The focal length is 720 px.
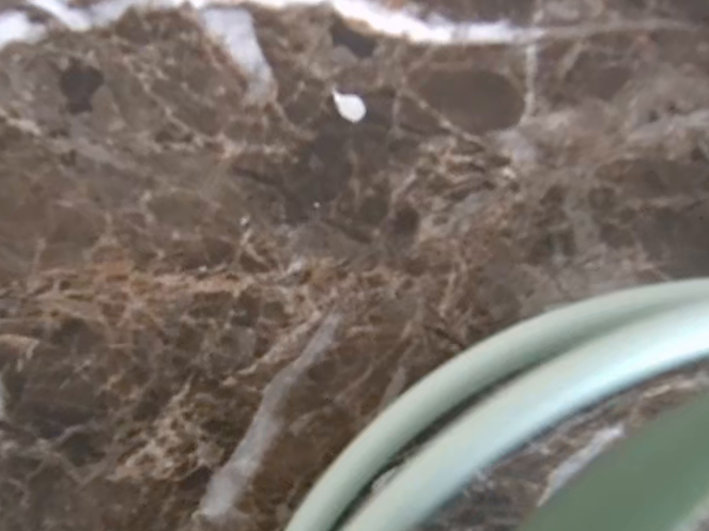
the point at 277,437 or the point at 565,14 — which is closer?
the point at 277,437

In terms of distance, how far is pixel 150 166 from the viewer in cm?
13.4

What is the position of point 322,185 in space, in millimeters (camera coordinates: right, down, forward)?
(-7, -13, 137)

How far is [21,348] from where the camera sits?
125 millimetres

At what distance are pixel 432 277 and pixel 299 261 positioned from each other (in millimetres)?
25

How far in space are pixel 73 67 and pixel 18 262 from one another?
0.035m

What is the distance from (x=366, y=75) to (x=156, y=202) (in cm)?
4.5

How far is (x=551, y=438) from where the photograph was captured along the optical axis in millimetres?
134

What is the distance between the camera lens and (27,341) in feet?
0.412

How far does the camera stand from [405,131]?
0.141 meters

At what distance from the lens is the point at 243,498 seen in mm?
125

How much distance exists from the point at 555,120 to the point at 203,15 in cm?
6.8

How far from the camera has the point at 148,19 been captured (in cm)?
13.9

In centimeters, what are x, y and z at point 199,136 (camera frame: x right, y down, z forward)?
(-2.9, -2.1, 13.6)

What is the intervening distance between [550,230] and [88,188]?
86 millimetres

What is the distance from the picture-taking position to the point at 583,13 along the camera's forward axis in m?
0.149

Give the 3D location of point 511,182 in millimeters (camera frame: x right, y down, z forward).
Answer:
(28, -13, 142)

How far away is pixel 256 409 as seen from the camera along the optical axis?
5.06 inches

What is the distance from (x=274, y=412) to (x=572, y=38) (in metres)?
0.086
